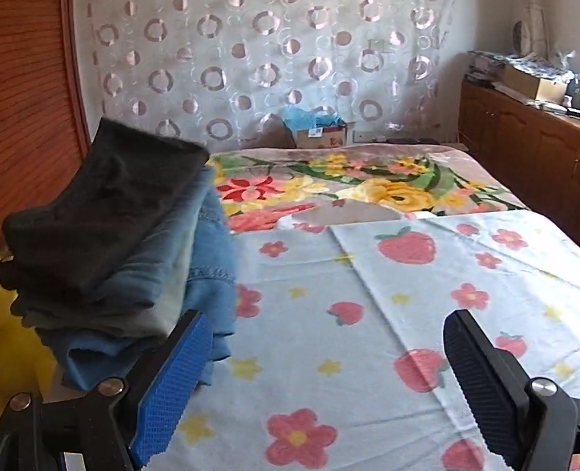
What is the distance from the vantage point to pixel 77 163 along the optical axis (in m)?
1.101

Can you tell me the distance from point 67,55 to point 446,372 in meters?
1.379

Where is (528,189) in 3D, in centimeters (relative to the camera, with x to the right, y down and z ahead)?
(125.9, -24.2, 156.0)

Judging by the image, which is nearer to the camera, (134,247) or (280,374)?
(134,247)

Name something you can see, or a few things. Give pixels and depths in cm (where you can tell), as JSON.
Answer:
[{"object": "yellow plush toy", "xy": [1, 334]}, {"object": "floral blanket", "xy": [370, 180], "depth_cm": 124.7}, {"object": "strawberry-print sheet", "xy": [336, 414], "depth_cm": 26.0}, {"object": "curtained wall", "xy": [255, 31], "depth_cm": 181.0}]

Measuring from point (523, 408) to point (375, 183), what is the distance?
1213 millimetres

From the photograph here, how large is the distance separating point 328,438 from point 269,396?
0.207 feet

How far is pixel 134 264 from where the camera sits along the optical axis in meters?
0.234

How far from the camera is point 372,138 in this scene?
2.149 metres

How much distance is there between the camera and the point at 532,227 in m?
0.452

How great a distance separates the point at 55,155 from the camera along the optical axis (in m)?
0.956

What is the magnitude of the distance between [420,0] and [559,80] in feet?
3.180

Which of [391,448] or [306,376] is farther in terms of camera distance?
[306,376]

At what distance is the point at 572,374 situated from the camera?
0.801ft

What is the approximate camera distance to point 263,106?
2054mm

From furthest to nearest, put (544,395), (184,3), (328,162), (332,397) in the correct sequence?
(184,3) > (328,162) > (332,397) > (544,395)

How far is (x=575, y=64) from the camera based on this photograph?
1.359m

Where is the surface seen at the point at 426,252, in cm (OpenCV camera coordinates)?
(17.4, 2.3, 43.0)
